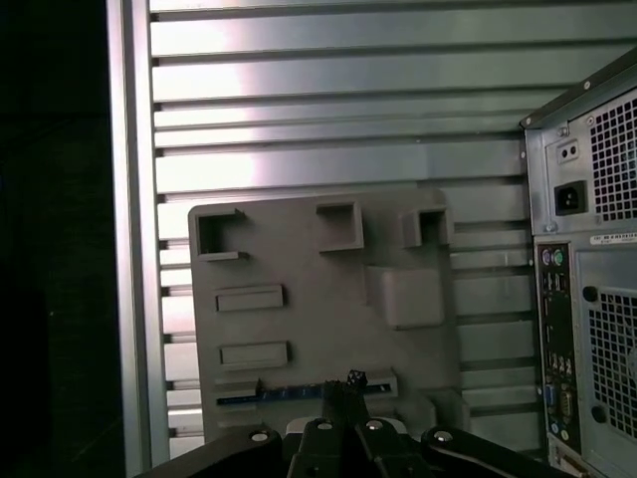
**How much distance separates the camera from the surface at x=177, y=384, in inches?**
13.1 in

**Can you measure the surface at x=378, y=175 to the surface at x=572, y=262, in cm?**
16.2 cm

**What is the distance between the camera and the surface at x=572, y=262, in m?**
0.282 m

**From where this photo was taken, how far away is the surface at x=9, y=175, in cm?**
114.0 cm

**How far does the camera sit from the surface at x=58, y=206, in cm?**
113.7 cm

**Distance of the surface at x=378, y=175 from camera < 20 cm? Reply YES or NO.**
NO

